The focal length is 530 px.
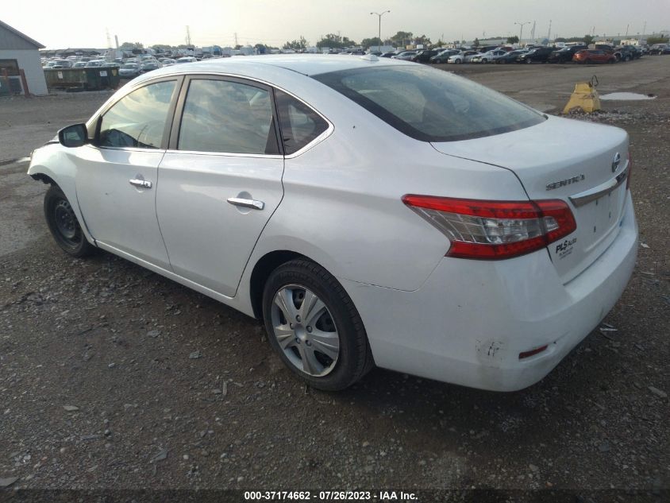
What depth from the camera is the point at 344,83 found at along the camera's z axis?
279 cm

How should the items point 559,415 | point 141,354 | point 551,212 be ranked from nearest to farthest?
point 551,212 < point 559,415 < point 141,354

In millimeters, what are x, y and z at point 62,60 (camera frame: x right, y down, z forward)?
(-30736, -21475, 59227)

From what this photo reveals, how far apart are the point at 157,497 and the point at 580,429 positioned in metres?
1.99

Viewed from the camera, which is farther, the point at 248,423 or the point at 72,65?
the point at 72,65

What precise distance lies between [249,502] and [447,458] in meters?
0.91

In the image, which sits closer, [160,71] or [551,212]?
[551,212]

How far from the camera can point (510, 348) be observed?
2.11 metres

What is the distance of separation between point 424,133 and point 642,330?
205cm

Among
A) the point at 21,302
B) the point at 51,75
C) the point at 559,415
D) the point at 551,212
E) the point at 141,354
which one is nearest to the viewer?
the point at 551,212

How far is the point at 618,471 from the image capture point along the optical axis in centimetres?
230

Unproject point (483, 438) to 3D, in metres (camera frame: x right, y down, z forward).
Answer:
(0.72, 0.90, 2.53)

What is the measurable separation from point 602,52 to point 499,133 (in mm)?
50709

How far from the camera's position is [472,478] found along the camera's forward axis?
231 centimetres

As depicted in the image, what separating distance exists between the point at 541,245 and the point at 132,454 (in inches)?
82.1

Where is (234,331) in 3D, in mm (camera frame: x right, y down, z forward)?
(-677, 541, 3544)

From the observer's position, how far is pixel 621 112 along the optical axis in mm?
13256

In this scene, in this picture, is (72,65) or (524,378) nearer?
(524,378)

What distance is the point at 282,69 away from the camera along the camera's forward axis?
2.93 metres

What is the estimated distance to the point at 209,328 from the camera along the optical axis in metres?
3.59

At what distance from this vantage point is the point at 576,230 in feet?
7.51

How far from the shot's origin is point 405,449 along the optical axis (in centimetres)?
249

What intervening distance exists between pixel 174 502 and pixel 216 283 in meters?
1.30
